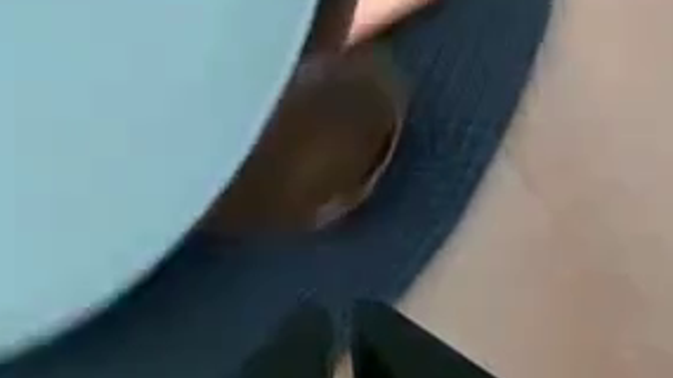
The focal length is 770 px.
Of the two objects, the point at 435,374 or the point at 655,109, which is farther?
the point at 655,109

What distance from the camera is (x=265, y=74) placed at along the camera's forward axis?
0.691 feet

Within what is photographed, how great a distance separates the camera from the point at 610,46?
0.202 meters

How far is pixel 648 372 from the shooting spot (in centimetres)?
18.9

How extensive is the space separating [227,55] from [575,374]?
4.90 inches

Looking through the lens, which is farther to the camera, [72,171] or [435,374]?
[72,171]

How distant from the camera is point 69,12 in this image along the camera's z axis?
0.235 meters

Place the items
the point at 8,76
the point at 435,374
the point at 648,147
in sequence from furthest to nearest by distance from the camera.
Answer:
the point at 8,76 > the point at 648,147 > the point at 435,374

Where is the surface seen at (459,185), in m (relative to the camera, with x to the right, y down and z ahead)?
(0.032, -0.001, 0.205)

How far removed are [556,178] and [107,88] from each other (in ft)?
0.428

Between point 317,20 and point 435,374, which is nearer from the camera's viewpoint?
point 435,374

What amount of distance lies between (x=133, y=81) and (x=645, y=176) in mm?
143

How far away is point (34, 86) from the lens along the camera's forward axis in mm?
234

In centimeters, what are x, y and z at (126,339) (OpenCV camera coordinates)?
(-6.2, 4.4, 22.0)

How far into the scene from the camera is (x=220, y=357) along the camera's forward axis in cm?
21.3

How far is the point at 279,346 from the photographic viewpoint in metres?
0.085

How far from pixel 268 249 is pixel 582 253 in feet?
0.270

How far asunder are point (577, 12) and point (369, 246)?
0.268ft

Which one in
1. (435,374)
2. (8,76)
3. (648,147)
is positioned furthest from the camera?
(8,76)

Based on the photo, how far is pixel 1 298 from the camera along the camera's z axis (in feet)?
0.734

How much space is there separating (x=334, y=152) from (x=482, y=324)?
0.059 meters

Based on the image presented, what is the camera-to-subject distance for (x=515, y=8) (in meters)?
0.209

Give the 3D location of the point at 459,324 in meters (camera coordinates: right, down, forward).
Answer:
(0.031, 0.035, 0.201)
